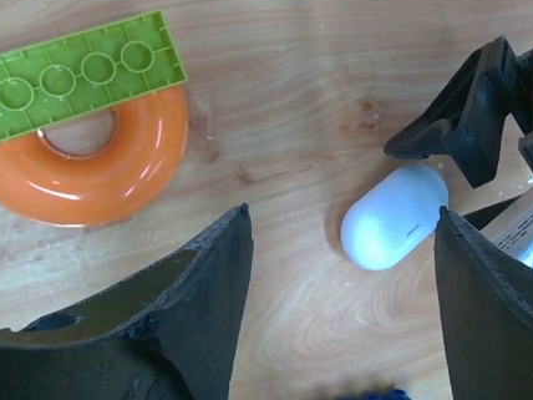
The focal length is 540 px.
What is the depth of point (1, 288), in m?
0.23
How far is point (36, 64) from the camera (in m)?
0.21
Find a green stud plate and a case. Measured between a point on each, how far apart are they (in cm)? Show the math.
Green stud plate: at (47, 96), depth: about 21.6 cm
Case: at (392, 217), depth: about 28.1 cm
Offset in the image plane: about 15.5 cm
Depth offset = 28.1 - 21.6 = 6.5 cm
Total distance = sqrt(offset in the image plane^2 + depth offset^2) = sqrt(15.5^2 + 6.5^2) = 16.8 cm
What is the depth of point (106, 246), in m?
0.25
